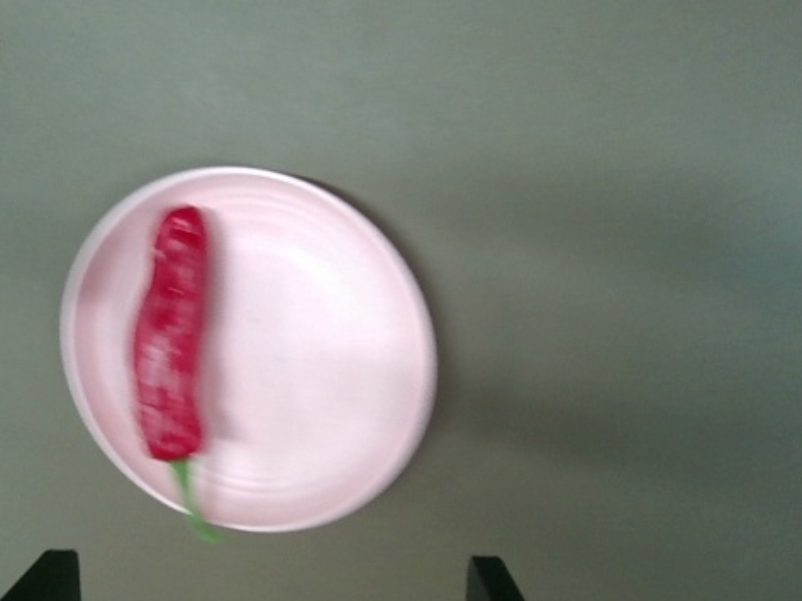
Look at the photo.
1. Toward the chili: must the pink plate @ column 311, row 357 shift left or right in the frame?
left
2. Moving forward 500 mm, would the gripper's fingertips stop short of the pink plate @ column 311, row 357? Return a boolean.
false
